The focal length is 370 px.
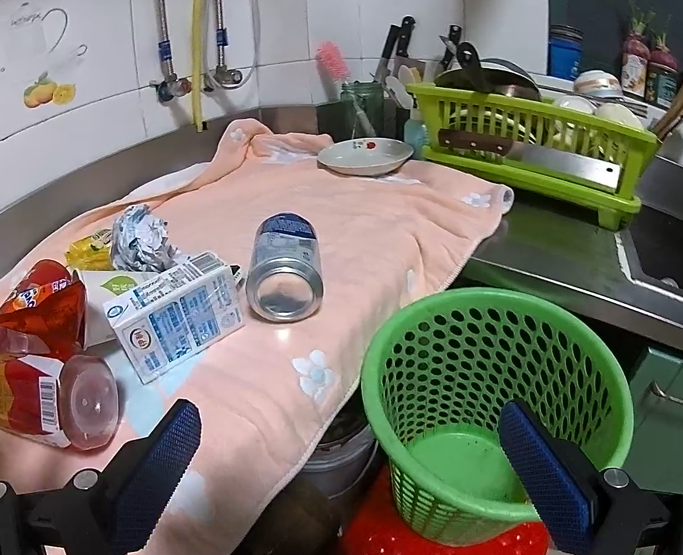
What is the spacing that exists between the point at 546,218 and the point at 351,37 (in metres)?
0.666

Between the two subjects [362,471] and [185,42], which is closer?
[185,42]

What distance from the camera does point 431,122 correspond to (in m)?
0.584

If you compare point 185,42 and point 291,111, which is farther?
point 291,111

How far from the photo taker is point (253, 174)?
0.689 meters

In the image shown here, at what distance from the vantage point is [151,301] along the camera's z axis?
0.827 feet

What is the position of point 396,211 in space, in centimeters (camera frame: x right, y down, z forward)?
(7.7, -9.3, 50.7)

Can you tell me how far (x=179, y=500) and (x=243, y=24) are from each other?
900 millimetres

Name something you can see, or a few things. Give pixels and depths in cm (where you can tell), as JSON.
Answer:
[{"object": "plate", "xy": [365, 156]}, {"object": "empty green basket", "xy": [497, 371], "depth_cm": 44.7}, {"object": "green dish rack", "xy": [538, 156], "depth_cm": 49.5}]

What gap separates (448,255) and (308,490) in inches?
24.83

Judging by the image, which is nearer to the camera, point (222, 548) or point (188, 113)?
point (222, 548)

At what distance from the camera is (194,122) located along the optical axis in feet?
2.283

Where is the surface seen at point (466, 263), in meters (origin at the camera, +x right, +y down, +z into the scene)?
(0.152, -0.018, 0.433)

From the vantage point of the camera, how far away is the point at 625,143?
407mm

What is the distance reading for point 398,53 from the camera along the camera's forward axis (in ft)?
2.659

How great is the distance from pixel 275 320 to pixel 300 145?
1.839 feet

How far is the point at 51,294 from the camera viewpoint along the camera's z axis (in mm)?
206

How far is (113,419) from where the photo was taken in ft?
0.728
